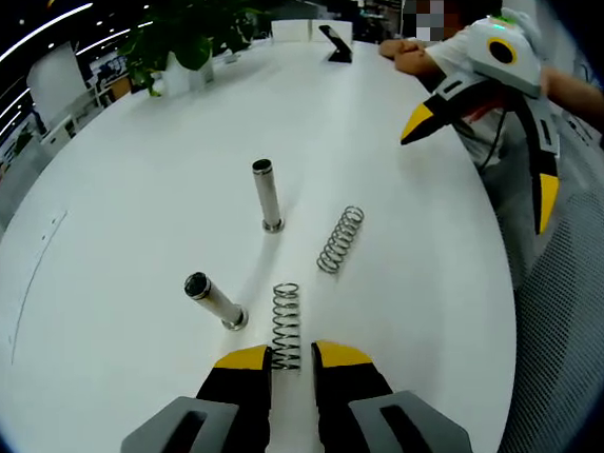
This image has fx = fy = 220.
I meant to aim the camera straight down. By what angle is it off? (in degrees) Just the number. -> 36
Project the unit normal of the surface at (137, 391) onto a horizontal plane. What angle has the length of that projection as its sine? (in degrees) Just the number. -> 0
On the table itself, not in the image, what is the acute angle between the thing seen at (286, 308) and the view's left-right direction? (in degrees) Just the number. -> 89
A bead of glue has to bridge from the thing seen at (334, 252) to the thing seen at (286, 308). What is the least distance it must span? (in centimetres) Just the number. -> 2.1
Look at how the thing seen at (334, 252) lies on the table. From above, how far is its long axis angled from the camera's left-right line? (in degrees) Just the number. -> 61
